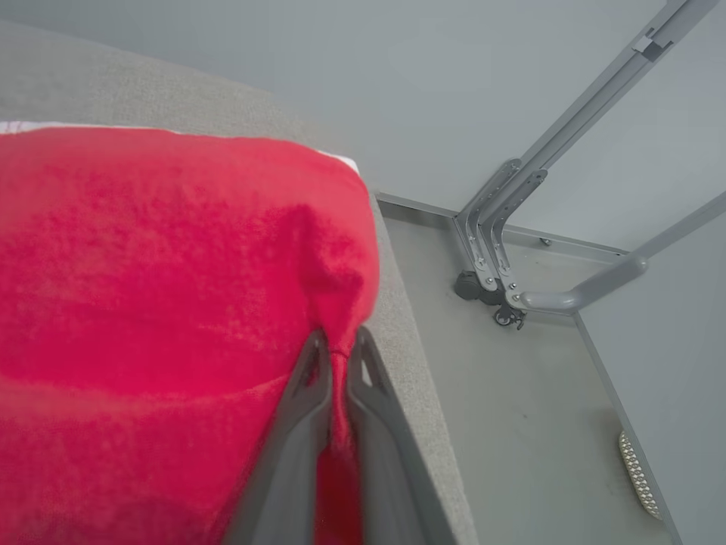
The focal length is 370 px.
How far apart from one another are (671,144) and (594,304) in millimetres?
337

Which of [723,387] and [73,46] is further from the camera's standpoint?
[723,387]

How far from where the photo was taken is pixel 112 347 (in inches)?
3.98

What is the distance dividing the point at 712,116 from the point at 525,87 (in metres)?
0.373

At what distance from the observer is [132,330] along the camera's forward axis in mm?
104

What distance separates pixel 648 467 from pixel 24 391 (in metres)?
0.762

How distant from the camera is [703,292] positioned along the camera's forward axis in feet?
1.851

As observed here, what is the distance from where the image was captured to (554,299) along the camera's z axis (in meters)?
0.796

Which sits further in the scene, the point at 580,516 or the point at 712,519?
the point at 580,516

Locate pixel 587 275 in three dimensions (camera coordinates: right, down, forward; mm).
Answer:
(598, 11, 1046)

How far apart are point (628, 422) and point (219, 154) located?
74.6cm

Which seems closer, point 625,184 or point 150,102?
point 150,102

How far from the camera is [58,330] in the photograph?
9.8cm

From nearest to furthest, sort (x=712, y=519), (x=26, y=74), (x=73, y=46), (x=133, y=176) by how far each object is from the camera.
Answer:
(x=133, y=176) < (x=26, y=74) < (x=73, y=46) < (x=712, y=519)

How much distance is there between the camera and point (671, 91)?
0.653 m

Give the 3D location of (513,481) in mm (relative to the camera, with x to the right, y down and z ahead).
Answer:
(241, 333, 589)

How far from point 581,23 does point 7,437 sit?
728 mm

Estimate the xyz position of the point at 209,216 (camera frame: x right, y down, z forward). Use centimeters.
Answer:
(-4.8, -1.7, 11.5)

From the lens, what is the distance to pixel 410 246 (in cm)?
81.7

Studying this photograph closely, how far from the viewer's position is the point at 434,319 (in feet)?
2.375

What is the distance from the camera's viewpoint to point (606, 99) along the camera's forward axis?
2.095ft

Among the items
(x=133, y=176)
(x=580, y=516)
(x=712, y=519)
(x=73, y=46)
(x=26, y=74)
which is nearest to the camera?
(x=133, y=176)

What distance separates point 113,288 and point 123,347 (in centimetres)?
1.8
